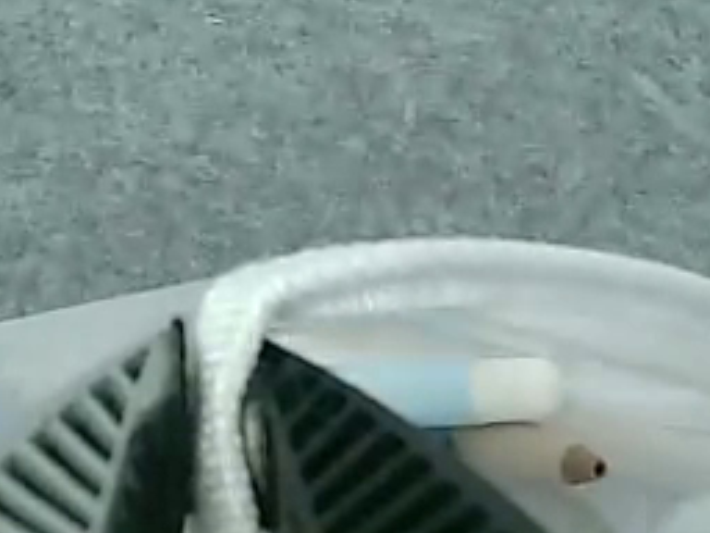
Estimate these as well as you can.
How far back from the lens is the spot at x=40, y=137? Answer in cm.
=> 34.3 cm
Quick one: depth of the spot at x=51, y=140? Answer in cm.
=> 34.3 cm
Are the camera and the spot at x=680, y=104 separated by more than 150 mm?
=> yes
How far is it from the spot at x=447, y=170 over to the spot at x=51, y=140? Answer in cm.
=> 11.1 cm
